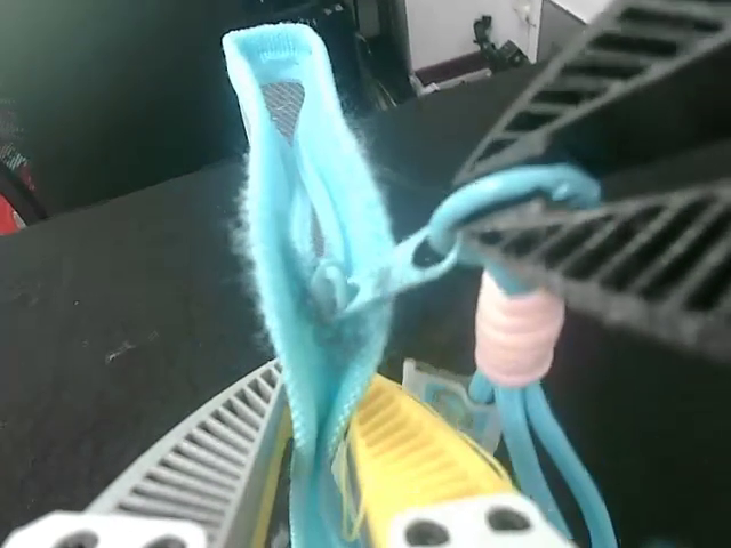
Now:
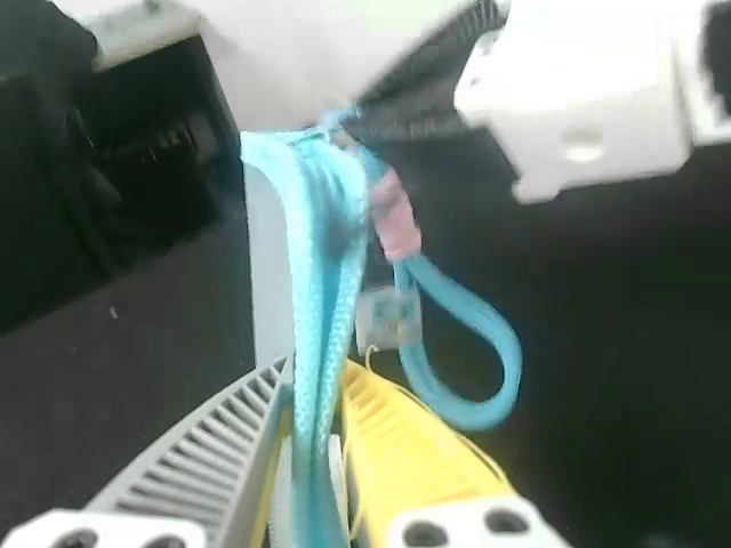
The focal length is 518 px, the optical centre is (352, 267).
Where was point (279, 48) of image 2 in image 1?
out of view
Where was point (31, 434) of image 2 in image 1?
[172, 279]
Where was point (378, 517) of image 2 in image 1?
on the gripper
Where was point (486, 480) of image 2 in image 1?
on the gripper
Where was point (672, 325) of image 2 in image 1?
out of view
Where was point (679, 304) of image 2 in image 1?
out of view
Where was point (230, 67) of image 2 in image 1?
out of view
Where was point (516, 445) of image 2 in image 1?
[677, 449]
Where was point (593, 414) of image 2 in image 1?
out of view
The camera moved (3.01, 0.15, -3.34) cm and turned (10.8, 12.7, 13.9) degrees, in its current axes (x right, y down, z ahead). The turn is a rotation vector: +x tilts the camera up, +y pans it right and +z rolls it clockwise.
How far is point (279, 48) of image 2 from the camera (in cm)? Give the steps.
Match in image 1: out of view, so can't triangulate
Estimated depth ≈ 145.9 cm
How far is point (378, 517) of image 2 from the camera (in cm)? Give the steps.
Match in image 1: it moves with the camera, so can't triangulate
Estimated depth ≈ 8.2 cm
